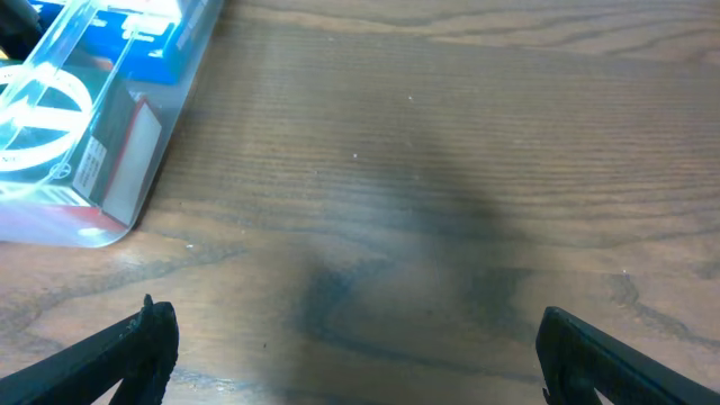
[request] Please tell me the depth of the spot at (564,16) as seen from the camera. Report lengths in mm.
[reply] 305 mm.
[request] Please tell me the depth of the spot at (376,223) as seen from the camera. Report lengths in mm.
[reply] 207 mm.
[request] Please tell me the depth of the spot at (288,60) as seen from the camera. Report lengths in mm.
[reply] 263 mm.
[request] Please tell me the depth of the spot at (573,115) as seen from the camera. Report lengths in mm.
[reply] 254 mm.
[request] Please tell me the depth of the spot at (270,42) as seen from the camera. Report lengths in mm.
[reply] 271 mm.
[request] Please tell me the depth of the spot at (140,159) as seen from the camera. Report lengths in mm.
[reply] 199 mm.
